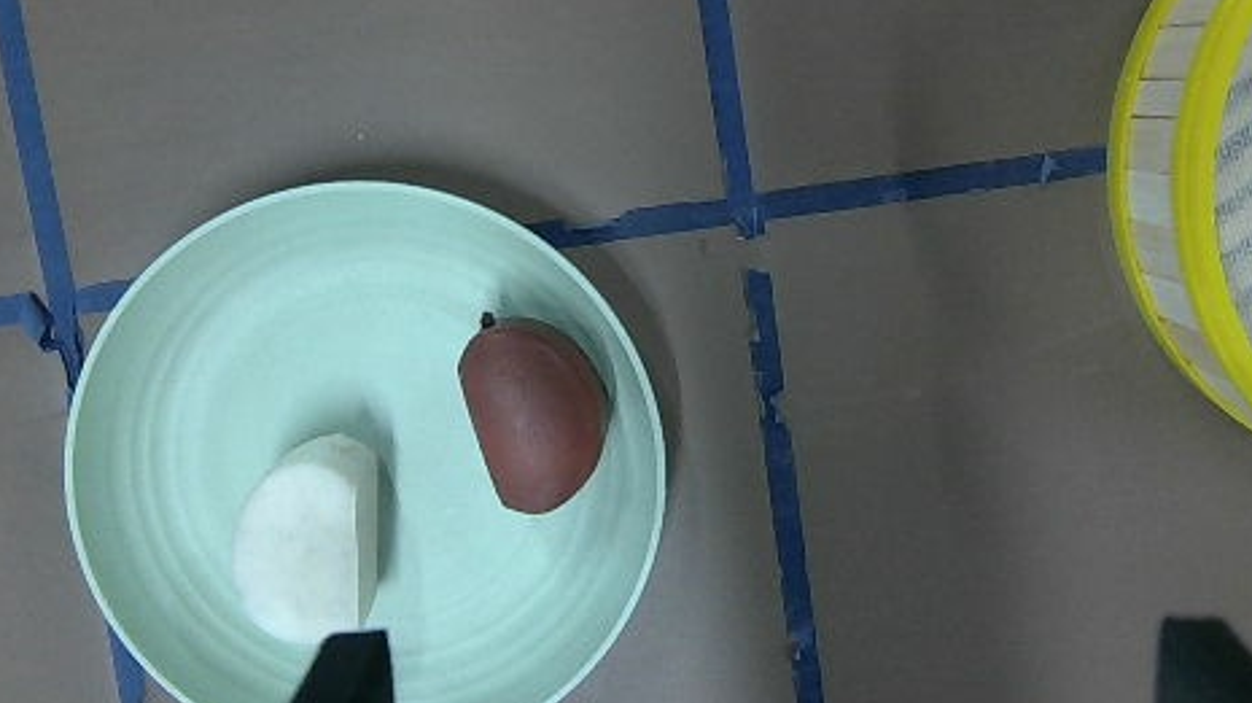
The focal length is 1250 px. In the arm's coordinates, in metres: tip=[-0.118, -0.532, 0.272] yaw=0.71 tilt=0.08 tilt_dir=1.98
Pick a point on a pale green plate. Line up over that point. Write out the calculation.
Pale green plate: pixel (319, 313)
Where the gripper would land: (694, 341)
Gap right in the picture ≈ -0.132 m
Gap up in the picture ≈ 0.014 m
Picture right, in the arm's axes = (cos(yaw), sin(yaw)) = (cos(0.71), sin(0.71)) = (0.758, 0.652)
Picture up, in the arm's axes = (-sin(yaw), cos(yaw)) = (-0.652, 0.758)
Move = gap right × picture right + gap up × picture up = -0.132 × (0.758, 0.652) + 0.014 × (-0.652, 0.758) = (-0.109, -0.075) m
New position = tip + move = (-0.118, -0.532) + (-0.109, -0.075) = (-0.227, -0.607) m
Length of the move = √((-0.109)² + (-0.075)²) = 0.132 m
Lined up to begin with (within 0.02 m)? 0.132 ≥ 0.02, so no
